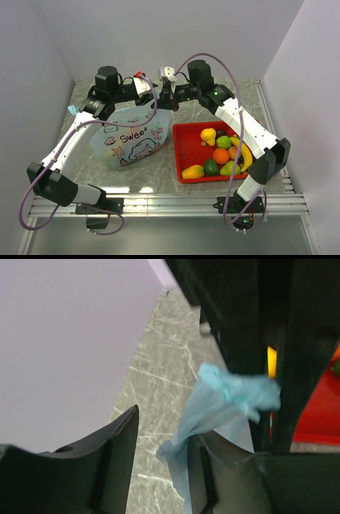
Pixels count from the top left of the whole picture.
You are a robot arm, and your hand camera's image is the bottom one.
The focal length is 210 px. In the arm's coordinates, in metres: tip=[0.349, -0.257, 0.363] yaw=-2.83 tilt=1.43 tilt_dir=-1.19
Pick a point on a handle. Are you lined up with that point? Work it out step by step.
Handle: at (228, 392)
Going straight down, the gripper lands at: (245, 475)
Error right in the picture ~ 0.056 m (measured in the arm's xy plane; from this camera angle, the point appears left of the landing spot)
Error up in the picture ~ -0.020 m (measured in the arm's xy plane; from this camera angle, the point appears above the landing spot)
Picture right, in the arm's axes = (cos(yaw), sin(yaw)) = (cos(-2.83), sin(-2.83)) = (-0.952, -0.307)
Picture up, in the arm's axes = (-sin(yaw), cos(yaw)) = (0.307, -0.952)
Move = error right * picture right + error up * picture up = 0.056 * (-0.952, -0.307) + (-0.020) * (0.307, -0.952) = (-0.059, 0.002) m
Goal = tip + move = (0.349, -0.257) + (-0.059, 0.002) = (0.290, -0.255) m
Distance to move = sqrt((-0.059)**2 + 0.002**2) = 0.059 m
Lined up (within 0.02 m)? 0.059 >= 0.02, so no
